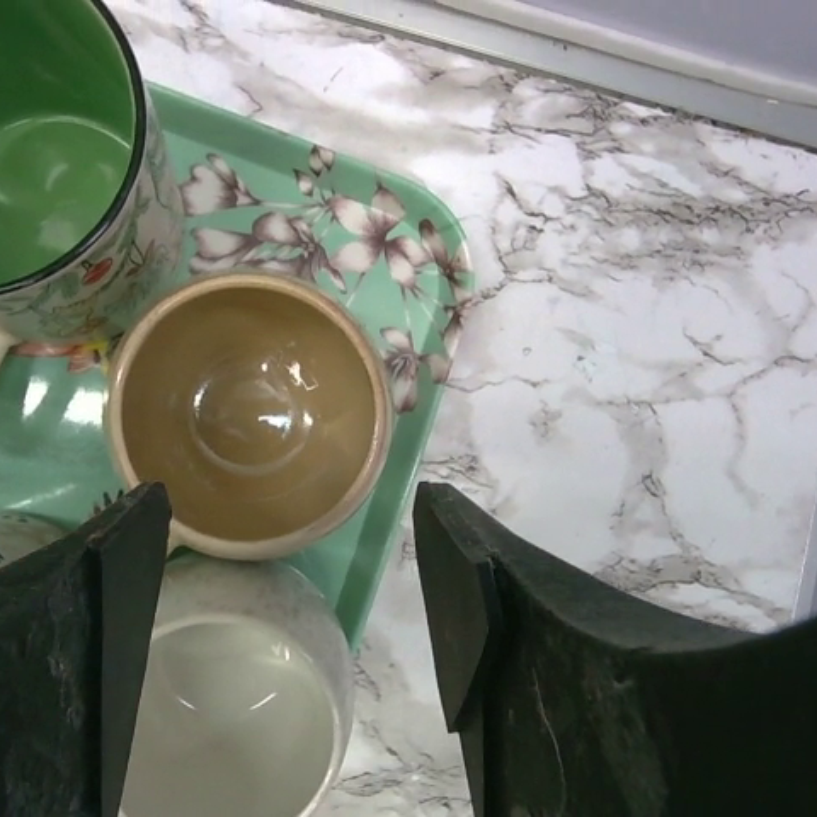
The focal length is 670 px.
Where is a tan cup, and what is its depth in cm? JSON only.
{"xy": [247, 404], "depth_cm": 28.5}
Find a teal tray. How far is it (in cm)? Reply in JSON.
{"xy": [274, 203], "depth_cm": 29.7}
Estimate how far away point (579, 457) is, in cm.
31.3
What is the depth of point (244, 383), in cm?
28.4
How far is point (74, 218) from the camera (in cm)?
28.4
